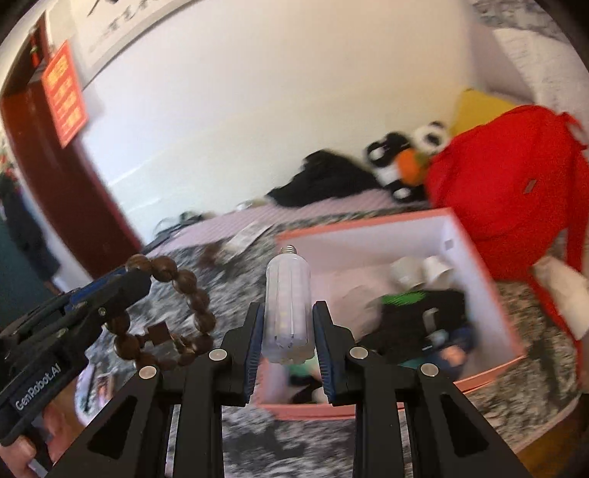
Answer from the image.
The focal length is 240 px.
- What's the camera's distance to pixel <455, 184> in centimetres? Roughly is fine.
= 42
- Pixel <225, 315> — depth in centimetres? Roughly is fine.
= 50
- depth from camera for pixel <317, 97>
I need it in centimetres. Roughly is fine.
= 67
